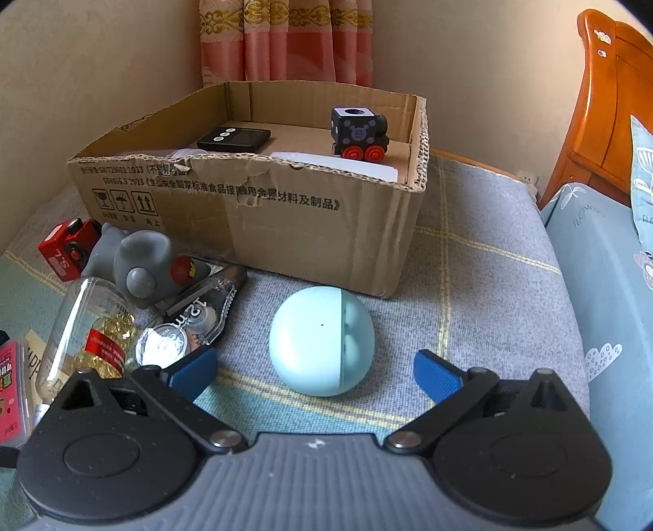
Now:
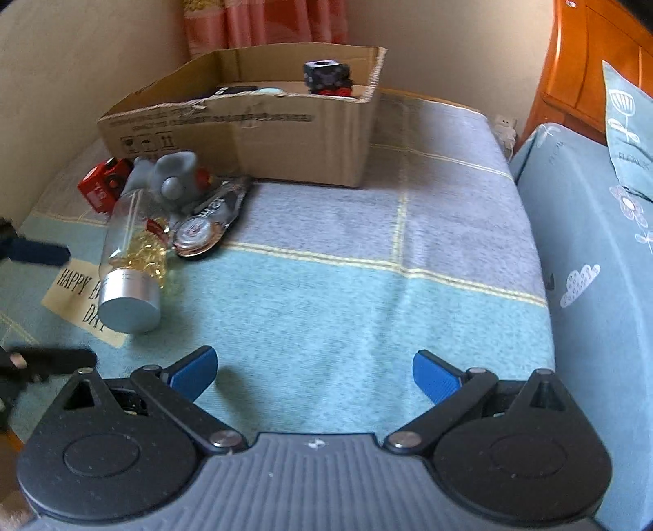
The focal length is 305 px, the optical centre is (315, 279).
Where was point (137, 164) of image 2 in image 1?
[104, 233]
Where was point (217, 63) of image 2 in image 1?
[226, 98]
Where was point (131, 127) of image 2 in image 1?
[103, 178]
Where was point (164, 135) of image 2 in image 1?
[140, 196]
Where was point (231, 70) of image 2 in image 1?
[242, 107]
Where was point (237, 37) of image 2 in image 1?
[254, 68]
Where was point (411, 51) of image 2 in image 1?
[436, 98]
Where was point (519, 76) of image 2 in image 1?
[544, 129]
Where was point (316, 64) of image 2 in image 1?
[346, 112]
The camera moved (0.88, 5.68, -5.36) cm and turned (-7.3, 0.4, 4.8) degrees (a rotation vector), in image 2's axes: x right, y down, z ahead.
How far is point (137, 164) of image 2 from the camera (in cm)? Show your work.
Match in image 1: (104, 233)
Lens distortion: too large to triangulate
Estimated depth ≈ 20.6 cm
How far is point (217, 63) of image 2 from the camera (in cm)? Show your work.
Match in image 1: (226, 98)
Lens distortion: too large to triangulate
Estimated depth ≈ 35.5 cm
